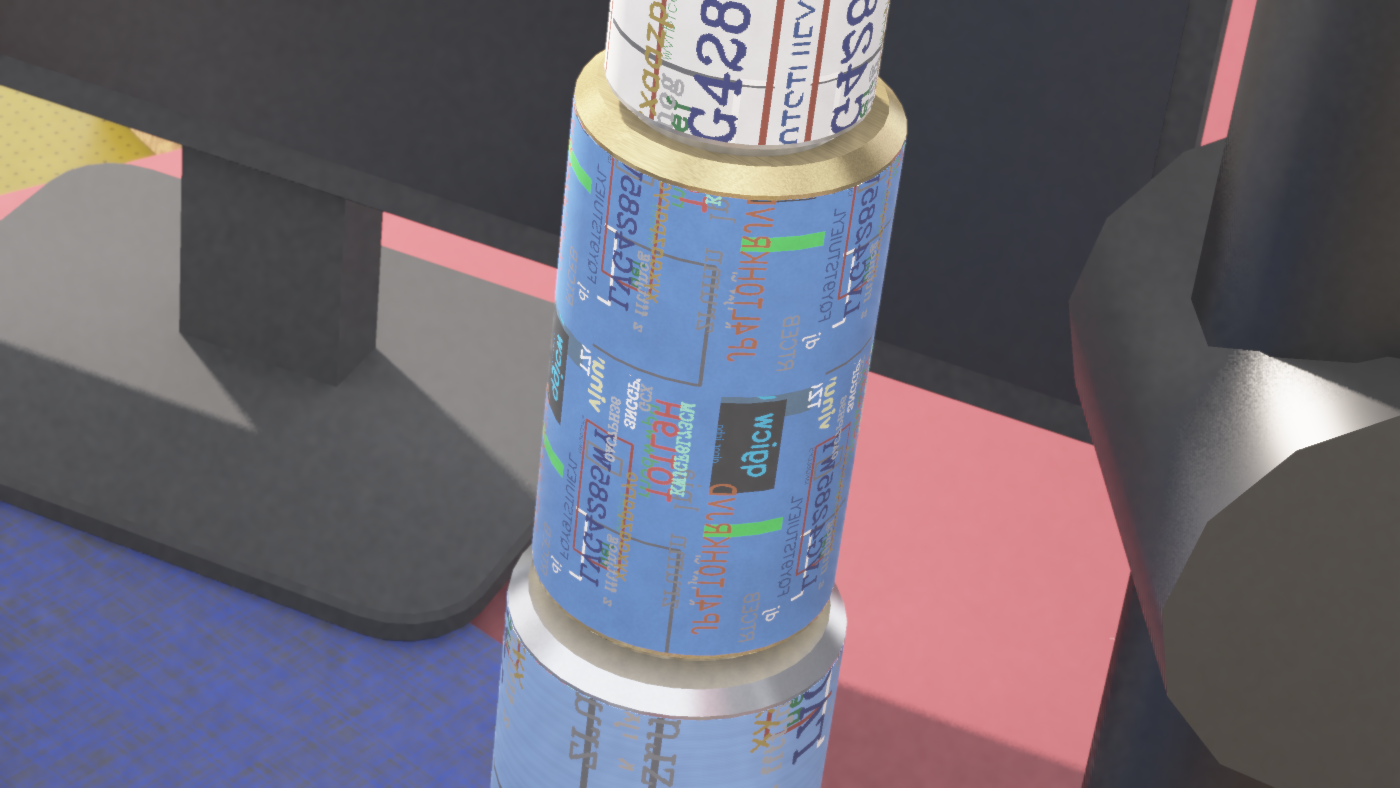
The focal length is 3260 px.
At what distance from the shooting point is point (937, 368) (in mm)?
884

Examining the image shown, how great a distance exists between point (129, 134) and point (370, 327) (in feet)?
6.320

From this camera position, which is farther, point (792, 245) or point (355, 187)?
point (355, 187)

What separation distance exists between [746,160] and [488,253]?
0.466 meters

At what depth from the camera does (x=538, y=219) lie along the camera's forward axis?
0.913 m

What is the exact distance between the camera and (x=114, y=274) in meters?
1.026

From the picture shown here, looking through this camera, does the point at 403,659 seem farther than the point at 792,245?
Yes

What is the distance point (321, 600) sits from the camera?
90.8 centimetres

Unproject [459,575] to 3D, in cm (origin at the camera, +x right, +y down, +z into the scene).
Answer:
(-6.8, 5.1, 92.0)

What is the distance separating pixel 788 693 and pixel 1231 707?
0.308ft

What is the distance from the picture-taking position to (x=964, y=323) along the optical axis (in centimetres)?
87.2

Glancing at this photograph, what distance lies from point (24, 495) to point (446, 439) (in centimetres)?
12.5

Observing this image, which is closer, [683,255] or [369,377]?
[683,255]

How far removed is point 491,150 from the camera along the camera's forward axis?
90.7 centimetres

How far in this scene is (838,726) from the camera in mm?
901

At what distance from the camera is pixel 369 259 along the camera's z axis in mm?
982

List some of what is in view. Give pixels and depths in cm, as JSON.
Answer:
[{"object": "can", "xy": [707, 377], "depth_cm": 64.1}]

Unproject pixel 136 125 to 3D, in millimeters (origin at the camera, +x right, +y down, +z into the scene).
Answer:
(-165, -79, 956)
